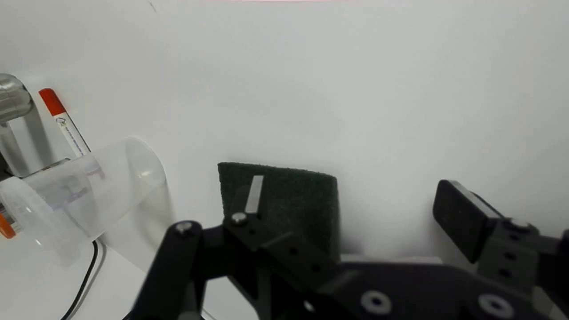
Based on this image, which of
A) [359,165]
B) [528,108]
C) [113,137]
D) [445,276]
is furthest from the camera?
[113,137]

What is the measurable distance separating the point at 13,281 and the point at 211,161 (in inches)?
24.09

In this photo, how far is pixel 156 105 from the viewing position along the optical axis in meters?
0.32

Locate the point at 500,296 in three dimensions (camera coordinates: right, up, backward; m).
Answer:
(0.051, -0.032, -0.071)

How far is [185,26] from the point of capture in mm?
245

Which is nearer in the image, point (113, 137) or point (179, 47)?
point (179, 47)

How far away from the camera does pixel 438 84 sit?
0.17m

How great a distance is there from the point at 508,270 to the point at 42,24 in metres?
0.49

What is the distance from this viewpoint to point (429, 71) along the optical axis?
0.17 m

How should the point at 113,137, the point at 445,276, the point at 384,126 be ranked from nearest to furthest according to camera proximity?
the point at 445,276 < the point at 384,126 < the point at 113,137

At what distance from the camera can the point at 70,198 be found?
0.29 metres

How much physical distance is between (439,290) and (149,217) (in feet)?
1.52

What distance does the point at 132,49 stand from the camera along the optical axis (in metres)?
0.29

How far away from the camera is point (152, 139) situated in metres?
0.35

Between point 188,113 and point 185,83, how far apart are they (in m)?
0.03

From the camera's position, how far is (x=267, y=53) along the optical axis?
0.705ft

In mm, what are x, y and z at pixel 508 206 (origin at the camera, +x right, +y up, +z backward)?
(132, -27, -176)

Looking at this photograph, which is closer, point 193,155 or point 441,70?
point 441,70

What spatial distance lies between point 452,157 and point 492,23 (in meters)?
0.07

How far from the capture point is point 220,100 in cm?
26.2

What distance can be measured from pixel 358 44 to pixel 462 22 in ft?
0.17

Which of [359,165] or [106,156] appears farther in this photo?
[106,156]

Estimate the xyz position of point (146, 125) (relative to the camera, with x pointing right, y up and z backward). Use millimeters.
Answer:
(-151, 39, -346)
